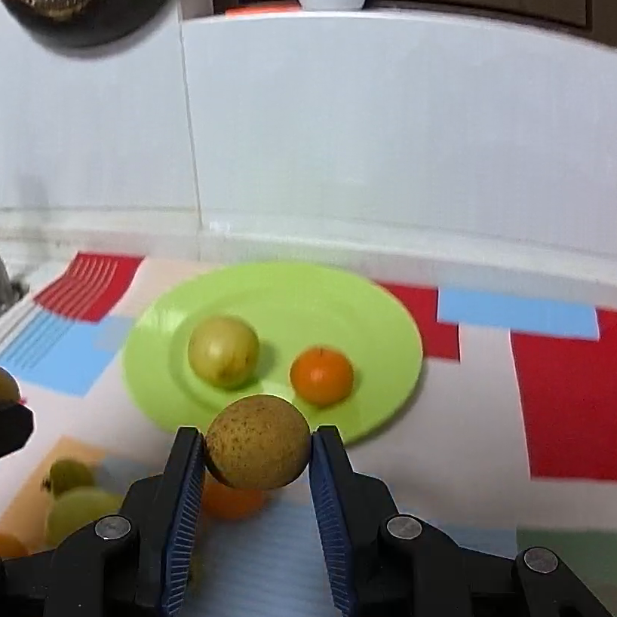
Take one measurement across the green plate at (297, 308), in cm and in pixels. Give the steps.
True size ≈ 22.1 cm
Edge pixels: (128, 339), (422, 360)
Apparent size = sqrt((422 - 128)^2 + (360 - 339)^2) = 295 px
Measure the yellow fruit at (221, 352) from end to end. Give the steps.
True size ≈ 4.7 cm
Edge pixels: (215, 385), (230, 316)
Apparent size = sqrt((230 - 215)^2 + (385 - 316)^2) = 71 px
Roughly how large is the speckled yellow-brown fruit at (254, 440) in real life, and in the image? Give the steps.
True size ≈ 2.7 cm
Edge pixels: (205, 439), (309, 443)
Apparent size = sqrt((309 - 205)^2 + (443 - 439)^2) = 104 px
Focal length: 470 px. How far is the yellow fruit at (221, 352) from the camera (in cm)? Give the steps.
Depth = focal length * true size / apparent size = 470 * 4.7 / 71 = 31.1 cm
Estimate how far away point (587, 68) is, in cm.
26.2
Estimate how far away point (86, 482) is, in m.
0.246
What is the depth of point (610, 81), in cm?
25.9
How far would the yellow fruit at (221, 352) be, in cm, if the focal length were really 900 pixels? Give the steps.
Depth = focal length * true size / apparent size = 900 * 4.7 / 71 = 59.6 cm
